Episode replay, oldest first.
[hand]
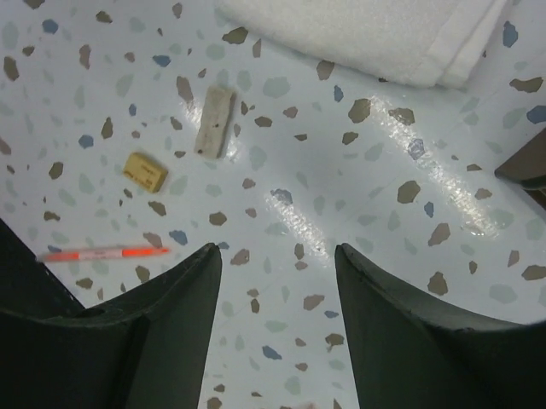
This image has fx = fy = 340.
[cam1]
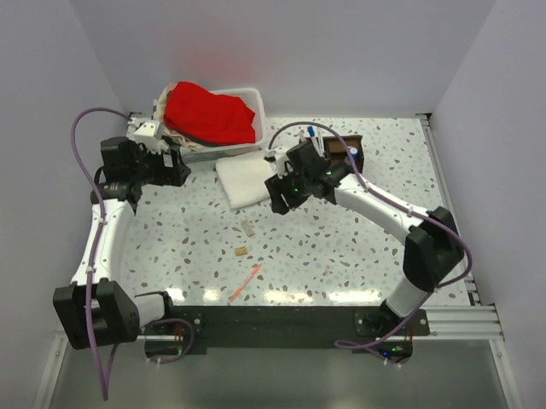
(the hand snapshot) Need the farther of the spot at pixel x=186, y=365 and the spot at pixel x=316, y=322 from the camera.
The spot at pixel x=316, y=322.
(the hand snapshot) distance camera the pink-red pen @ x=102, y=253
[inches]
12.6 inches.
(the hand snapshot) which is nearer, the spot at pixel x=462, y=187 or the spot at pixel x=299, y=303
The spot at pixel x=462, y=187.
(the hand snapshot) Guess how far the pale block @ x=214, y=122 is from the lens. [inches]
10.3 inches.
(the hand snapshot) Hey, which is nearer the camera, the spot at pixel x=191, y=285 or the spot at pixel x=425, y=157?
The spot at pixel x=191, y=285.
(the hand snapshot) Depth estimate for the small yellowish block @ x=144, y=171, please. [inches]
11.1 inches.
